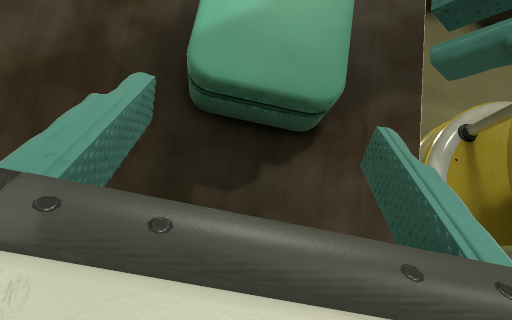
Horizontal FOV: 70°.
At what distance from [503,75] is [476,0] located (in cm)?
127.3

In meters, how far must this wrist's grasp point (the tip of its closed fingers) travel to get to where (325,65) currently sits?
0.059

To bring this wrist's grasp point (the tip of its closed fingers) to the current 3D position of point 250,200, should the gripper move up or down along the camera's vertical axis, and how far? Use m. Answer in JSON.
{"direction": "down", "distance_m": 0.045}

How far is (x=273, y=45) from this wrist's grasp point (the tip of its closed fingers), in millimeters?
55

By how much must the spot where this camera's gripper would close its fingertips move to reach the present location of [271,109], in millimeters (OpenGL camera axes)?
(6, 13, -42)

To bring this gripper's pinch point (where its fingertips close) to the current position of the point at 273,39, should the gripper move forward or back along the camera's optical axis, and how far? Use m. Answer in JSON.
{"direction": "forward", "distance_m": 0.028}

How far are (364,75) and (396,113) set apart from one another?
3.7cm

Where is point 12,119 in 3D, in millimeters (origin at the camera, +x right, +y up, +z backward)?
(-152, 25, -228)

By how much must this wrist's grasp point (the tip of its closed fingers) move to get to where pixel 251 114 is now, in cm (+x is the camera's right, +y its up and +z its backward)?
(-0.7, 1.1, -5.3)

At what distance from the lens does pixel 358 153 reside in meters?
0.256

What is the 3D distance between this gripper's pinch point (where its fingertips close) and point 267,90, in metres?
0.029

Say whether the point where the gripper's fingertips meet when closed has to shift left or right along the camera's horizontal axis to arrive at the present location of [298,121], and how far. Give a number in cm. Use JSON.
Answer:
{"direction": "right", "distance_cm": 2.4}

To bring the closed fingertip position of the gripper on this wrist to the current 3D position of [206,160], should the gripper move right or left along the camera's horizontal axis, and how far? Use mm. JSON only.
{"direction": "left", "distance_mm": 36}

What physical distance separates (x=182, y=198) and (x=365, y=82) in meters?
0.158

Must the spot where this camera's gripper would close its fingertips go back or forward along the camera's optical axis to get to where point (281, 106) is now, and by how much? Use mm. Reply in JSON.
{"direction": "forward", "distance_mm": 34}

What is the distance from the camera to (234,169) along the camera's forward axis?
0.240 meters

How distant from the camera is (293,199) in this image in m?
0.240

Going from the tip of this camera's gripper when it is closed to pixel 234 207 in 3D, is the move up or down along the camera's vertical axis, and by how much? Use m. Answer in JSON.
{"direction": "down", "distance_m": 0.049}

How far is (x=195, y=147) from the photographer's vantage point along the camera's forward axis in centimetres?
24.0

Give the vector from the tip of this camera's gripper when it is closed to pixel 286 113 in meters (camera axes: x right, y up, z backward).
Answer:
(0.015, 0.010, -0.043)
